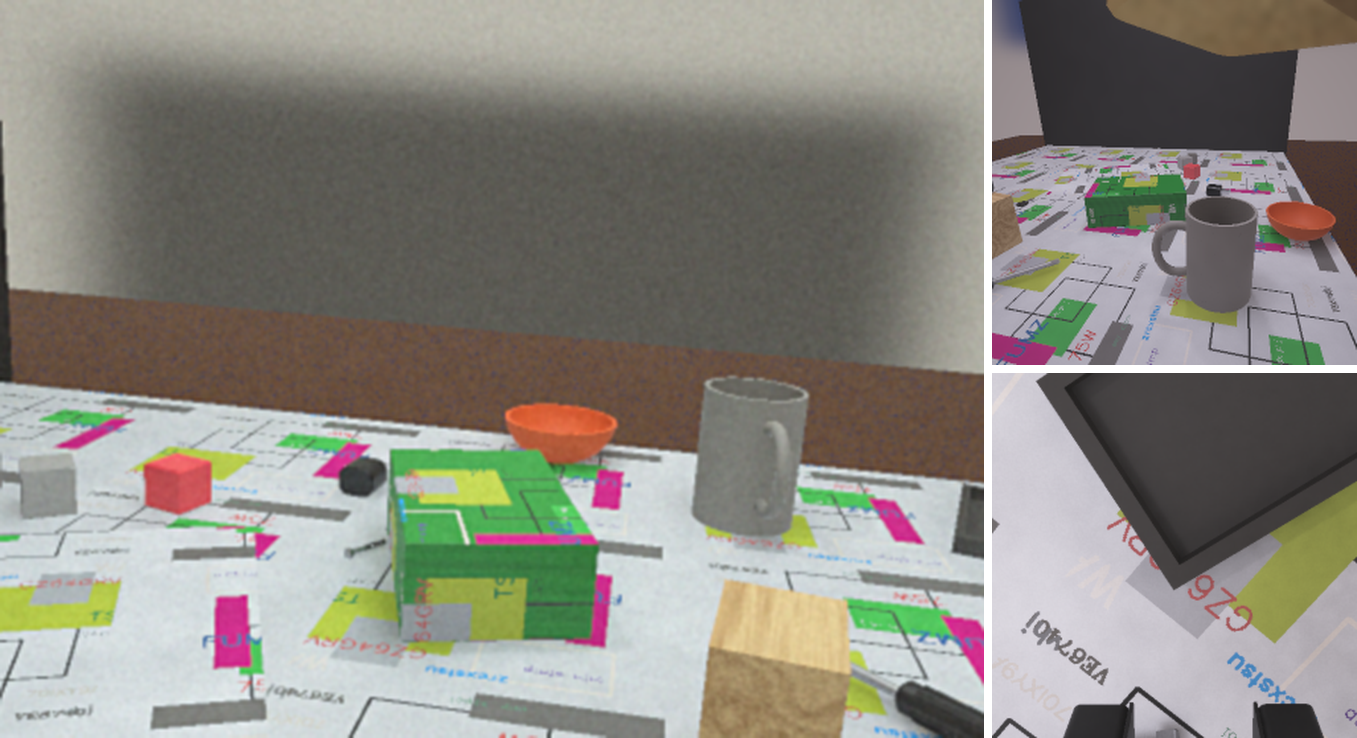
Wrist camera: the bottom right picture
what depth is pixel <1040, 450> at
226 millimeters
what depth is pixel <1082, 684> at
247 millimeters
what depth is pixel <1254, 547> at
229 millimeters
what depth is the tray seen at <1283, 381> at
212 millimeters
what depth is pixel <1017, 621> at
243 millimeters
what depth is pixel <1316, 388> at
211 millimeters
